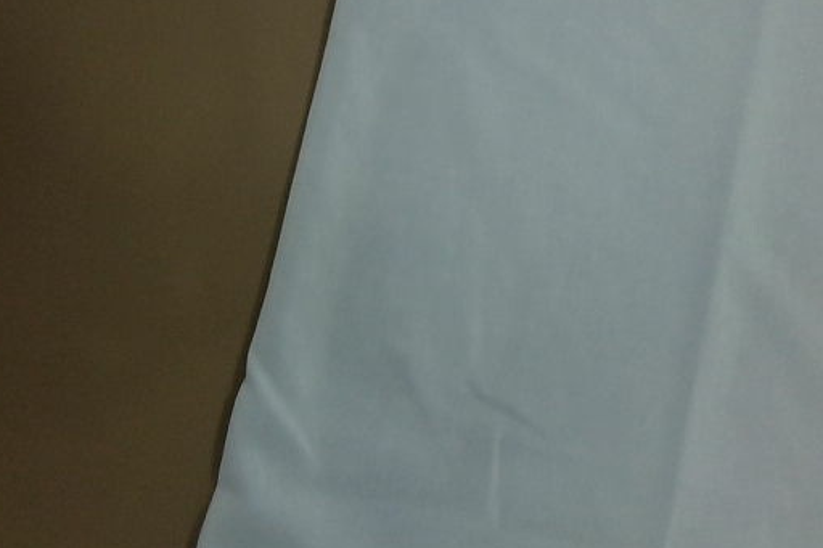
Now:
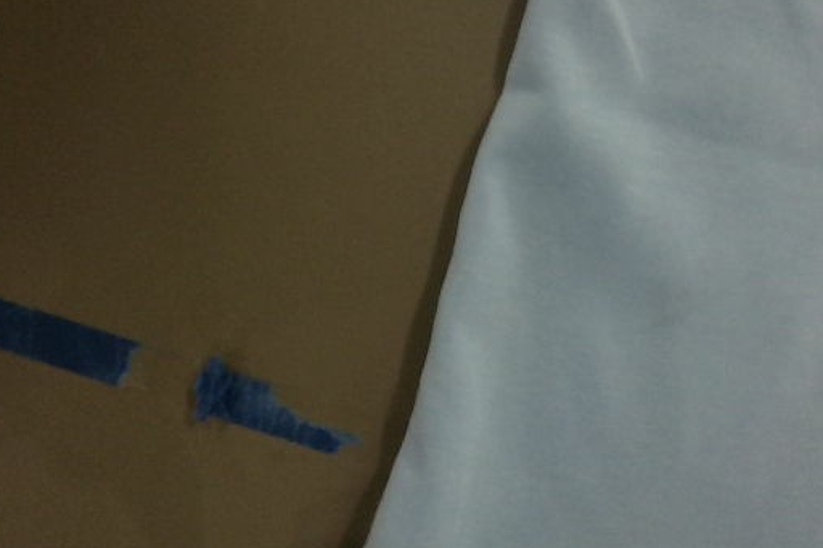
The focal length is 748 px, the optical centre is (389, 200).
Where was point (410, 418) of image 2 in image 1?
out of view
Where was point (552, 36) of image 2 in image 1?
[248, 446]
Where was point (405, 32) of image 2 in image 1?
[137, 460]
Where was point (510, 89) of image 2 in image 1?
[220, 489]
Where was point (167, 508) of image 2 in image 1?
out of view
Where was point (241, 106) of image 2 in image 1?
[11, 535]
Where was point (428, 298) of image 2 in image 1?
out of view
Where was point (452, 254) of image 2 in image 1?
out of view
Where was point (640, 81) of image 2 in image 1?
[316, 469]
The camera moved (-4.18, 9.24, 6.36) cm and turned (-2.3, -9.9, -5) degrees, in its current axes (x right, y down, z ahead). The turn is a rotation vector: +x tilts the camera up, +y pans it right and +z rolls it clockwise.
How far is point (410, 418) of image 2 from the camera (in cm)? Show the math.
Same point in image 1: out of view, so can't triangulate
Estimated depth ≈ 15.6 cm
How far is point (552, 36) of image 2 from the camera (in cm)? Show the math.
Same point in image 1: (248, 446)
Lens distortion: small
Without the rotation = (248, 446) rotated by (2.3, 9.9, 5) degrees = (361, 402)
Disparity in y = 402 − 36 = 366 px
Pixels from centre = 402 − 200 = 202 px
Depth = (focal length × move down − pixels from centre × move ahead) ÷ disparity = (748 × 9.24 − 202 × 6.36) ÷ 366 = (6911.52 − 1284.72) ÷ 366 = 5626.8 ÷ 366 = 15.4 cm
